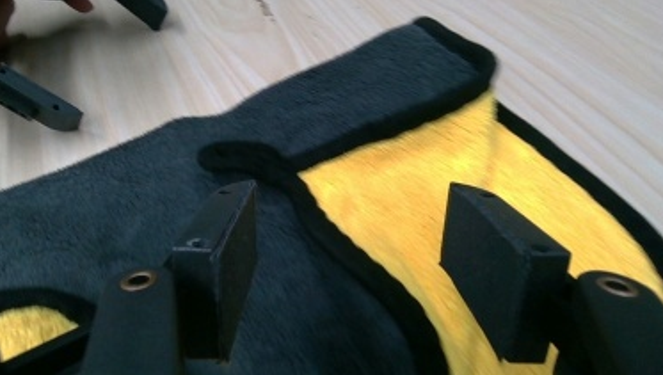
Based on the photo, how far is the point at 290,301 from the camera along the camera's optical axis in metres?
0.15

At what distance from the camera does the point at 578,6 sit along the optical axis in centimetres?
24.4

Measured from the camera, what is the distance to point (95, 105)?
22.2 cm

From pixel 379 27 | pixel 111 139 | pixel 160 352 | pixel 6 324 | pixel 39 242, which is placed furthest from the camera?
pixel 379 27

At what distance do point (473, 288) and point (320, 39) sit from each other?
0.643 feet

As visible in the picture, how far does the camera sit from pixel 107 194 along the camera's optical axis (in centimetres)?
17.8

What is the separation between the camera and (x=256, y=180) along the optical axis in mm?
178

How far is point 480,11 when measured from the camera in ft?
0.81

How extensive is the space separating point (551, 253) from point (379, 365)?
8.7 centimetres

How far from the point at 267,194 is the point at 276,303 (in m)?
0.05

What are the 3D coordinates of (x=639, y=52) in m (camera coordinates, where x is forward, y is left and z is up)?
(0.219, -0.169, 0.074)

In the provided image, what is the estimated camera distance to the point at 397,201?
167 mm

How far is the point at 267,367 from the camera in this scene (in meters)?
0.13

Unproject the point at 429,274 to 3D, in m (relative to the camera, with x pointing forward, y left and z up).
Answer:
(0.149, -0.037, -0.033)

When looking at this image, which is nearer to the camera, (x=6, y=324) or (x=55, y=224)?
(x=6, y=324)

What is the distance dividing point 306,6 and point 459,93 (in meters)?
0.13

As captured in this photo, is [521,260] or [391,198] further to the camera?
[391,198]

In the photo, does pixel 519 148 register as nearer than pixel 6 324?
No

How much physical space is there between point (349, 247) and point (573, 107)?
140mm

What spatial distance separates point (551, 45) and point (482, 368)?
0.611 ft

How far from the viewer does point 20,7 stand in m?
0.29

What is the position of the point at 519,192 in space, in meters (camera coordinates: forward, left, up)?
(0.172, -0.082, -0.002)

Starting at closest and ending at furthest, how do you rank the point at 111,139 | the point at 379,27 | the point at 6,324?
the point at 6,324 → the point at 111,139 → the point at 379,27
